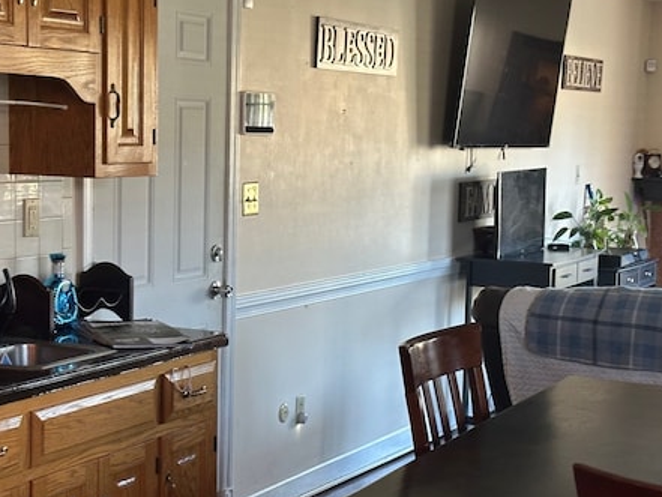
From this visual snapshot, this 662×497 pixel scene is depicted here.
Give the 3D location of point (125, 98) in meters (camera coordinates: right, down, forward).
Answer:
(-0.61, -0.44, 3.80)

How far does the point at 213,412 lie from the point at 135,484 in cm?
42

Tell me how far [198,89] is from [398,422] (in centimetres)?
234

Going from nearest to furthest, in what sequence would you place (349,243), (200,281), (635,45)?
1. (200,281)
2. (349,243)
3. (635,45)

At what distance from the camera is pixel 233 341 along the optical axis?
487cm

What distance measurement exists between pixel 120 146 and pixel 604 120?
5.70 metres

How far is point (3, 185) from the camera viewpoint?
12.5 feet

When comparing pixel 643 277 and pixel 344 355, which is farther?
pixel 643 277

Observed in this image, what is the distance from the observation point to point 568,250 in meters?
7.43

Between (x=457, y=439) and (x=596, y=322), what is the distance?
69.8 inches

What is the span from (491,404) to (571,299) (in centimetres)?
90

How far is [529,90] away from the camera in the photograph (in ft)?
23.5

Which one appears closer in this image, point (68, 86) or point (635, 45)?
point (68, 86)

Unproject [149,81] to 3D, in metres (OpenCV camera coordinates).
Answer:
(-0.55, -0.50, 3.87)

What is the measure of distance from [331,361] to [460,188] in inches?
60.7

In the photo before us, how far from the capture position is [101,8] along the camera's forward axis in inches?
143

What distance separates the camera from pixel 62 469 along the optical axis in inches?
125

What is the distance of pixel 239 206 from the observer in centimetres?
485

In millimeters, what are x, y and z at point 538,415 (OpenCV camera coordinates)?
(495, 399, 3087)

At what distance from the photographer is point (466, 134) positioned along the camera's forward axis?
21.3 ft

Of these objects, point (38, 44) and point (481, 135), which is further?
point (481, 135)

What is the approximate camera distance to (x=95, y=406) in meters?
3.29

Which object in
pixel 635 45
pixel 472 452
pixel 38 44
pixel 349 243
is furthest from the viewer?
pixel 635 45
